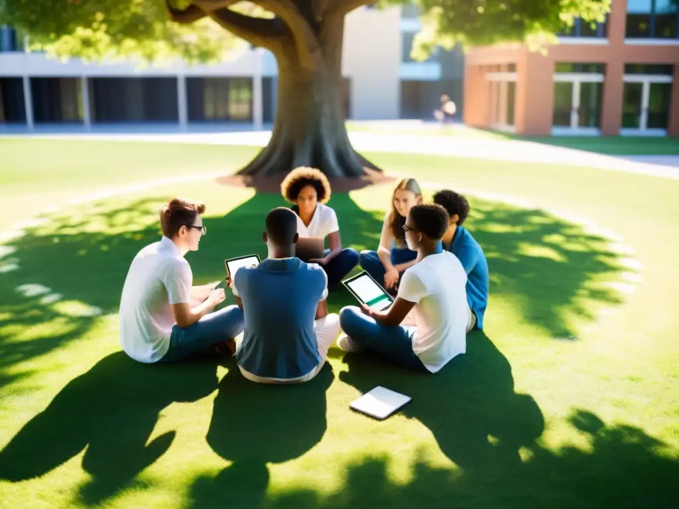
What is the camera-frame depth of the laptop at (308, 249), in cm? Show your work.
Opposite edges: (295, 249), (324, 249)
True span across the view: about 28.2 cm
Span in the image = 324 - 295 = 29 px
Focal length: about 690 px
Depth = focal length * true span / span in the image = 690 * 28.2 / 29 = 671.0 cm
